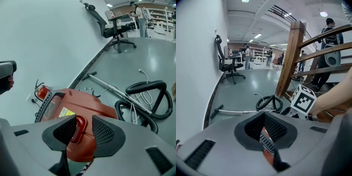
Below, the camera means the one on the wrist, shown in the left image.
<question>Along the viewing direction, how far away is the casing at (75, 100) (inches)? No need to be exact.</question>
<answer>6 in</answer>
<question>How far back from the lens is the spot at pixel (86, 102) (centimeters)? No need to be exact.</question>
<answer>15 cm</answer>
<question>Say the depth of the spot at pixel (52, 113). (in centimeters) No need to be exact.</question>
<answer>15 cm</answer>
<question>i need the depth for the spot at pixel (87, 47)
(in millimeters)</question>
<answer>859 mm</answer>
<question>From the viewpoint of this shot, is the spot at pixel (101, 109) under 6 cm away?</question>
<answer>No</answer>
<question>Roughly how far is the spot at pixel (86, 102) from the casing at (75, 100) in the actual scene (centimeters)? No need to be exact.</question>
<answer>3 cm</answer>
